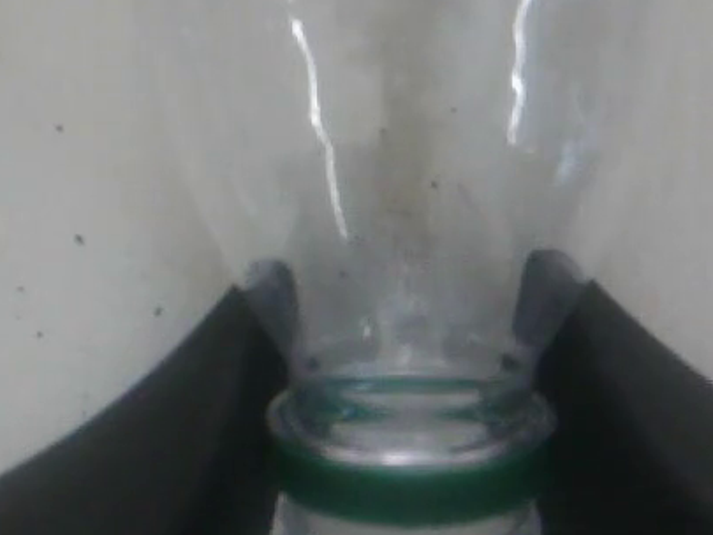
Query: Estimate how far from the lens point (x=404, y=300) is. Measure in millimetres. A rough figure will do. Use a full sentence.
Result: Looking through the camera, point (x=404, y=300) is about 134 millimeters away.
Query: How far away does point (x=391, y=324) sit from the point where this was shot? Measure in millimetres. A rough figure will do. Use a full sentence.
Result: The range from the camera to point (x=391, y=324) is 133 millimeters.
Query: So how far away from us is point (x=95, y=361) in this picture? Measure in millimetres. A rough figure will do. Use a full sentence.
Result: Relative to the camera, point (x=95, y=361) sits at a depth of 144 millimeters.
